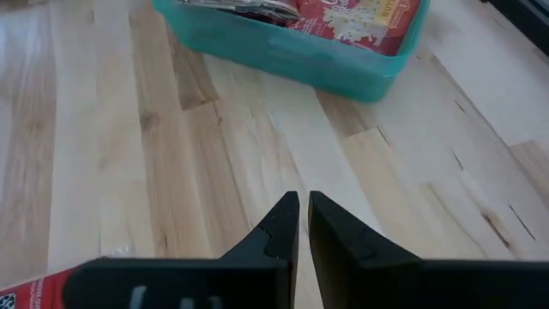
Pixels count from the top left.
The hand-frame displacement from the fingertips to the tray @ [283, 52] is 0.6 cm left, 5.5 cm up and 17.7 cm forward.
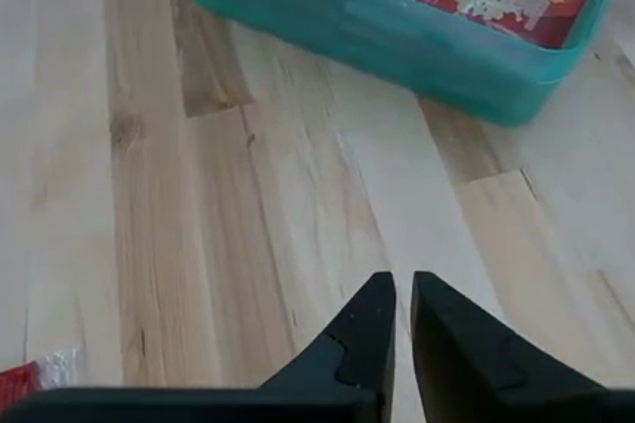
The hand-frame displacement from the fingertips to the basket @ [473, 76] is 4.7 cm right, 3.5 cm up and 15.9 cm forward.
